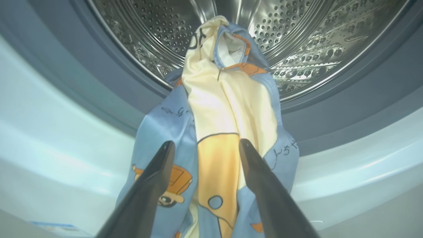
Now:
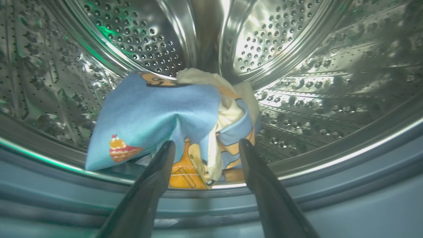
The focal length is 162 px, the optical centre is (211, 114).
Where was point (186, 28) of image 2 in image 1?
[207, 18]
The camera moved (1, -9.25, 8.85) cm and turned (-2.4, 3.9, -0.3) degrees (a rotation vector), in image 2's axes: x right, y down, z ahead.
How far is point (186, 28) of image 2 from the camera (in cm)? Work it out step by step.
Match in image 1: (207, 18)
Lens distortion: small
With the camera's turn undone = (207, 18) rotated by (2.4, -3.9, 0.3) degrees = (196, 8)
Disparity in y = 8 - 28 = -20 px
Pixels from centre = 8 - 114 = -106 px
Depth = (focal length * move down - pixels from centre * move ahead) / disparity = (162 * (-9.25) - (-106) * 8.85) / (-20) = (-1498.5 - (-938.1)) / (-20) = -560.4 / (-20) = 28.0 cm
